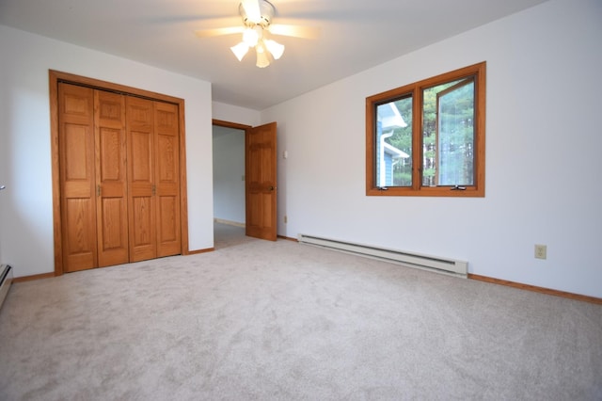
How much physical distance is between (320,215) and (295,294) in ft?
6.89

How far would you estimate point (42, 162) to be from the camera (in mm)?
2713

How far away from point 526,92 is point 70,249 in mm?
4897

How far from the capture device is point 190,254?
12.1ft

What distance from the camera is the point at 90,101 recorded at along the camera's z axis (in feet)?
9.87

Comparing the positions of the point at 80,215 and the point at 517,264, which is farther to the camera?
the point at 80,215

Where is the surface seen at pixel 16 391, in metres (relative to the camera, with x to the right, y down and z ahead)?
(-1.28, 0.86, 1.16)

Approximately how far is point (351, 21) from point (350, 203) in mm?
2228

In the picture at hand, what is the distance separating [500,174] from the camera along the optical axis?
2469mm

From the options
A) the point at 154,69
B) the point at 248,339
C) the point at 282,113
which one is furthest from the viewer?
the point at 282,113

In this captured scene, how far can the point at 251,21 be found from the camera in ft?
7.44

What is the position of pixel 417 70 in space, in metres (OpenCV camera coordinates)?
(1.37, -1.54, 3.05)

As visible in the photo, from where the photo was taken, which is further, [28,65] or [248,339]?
[28,65]

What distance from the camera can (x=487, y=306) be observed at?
201cm

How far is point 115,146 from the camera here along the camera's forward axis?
3166mm

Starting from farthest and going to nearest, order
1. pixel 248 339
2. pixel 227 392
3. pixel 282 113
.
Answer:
1. pixel 282 113
2. pixel 248 339
3. pixel 227 392

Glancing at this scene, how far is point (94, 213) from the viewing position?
120 inches

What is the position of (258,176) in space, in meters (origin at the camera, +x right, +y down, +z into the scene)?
(-0.82, -0.46, 4.95)

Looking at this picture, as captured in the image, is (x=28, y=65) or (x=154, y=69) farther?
(x=154, y=69)

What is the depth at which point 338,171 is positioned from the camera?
3982 millimetres

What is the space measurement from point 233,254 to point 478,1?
3819 millimetres

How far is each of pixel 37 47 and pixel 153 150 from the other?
1424 mm

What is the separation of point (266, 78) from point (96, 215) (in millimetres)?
2819
